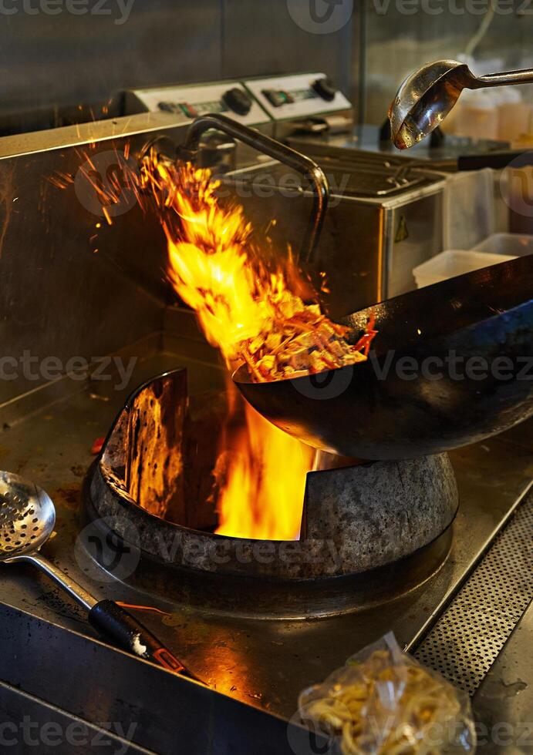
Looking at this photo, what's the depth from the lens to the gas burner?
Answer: 1.59 meters
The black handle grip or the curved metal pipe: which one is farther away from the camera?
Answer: the curved metal pipe
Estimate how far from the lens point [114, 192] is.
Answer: 2.07 meters
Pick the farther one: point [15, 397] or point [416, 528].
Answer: point [15, 397]
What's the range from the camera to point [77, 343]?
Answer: 2.11 meters
